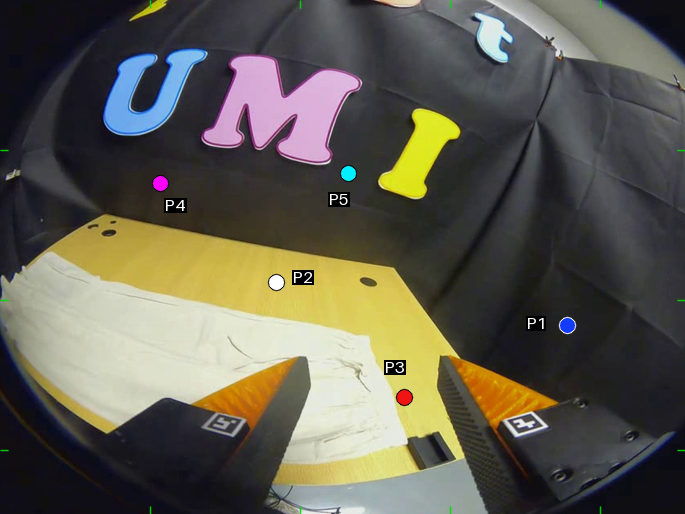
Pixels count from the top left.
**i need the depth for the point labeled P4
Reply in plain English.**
That's 0.629m.

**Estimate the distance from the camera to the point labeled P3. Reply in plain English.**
Maybe 0.382m.

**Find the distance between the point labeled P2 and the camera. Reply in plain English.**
I'd say 0.668m.

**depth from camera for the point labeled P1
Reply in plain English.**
About 0.556m.

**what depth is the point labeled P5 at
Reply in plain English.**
Somewhere near 0.722m.

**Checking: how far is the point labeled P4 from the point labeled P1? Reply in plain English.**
About 1.357m.

